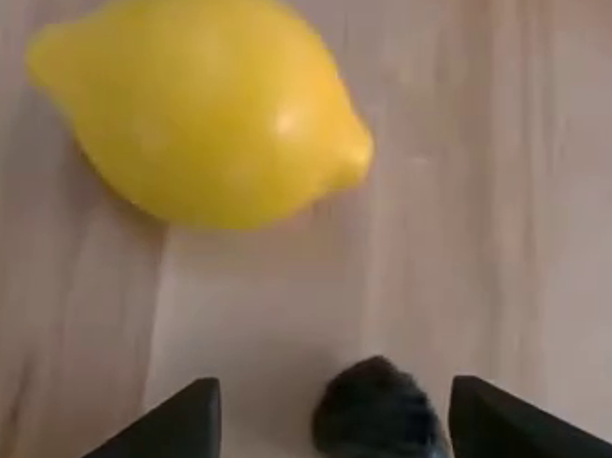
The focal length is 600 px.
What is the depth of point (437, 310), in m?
0.131
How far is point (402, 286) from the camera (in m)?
0.131
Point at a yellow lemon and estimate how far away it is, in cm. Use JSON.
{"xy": [204, 96], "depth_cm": 9.4}
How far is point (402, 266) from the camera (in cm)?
13.2
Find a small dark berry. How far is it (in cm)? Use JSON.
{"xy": [382, 424], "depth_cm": 10.7}
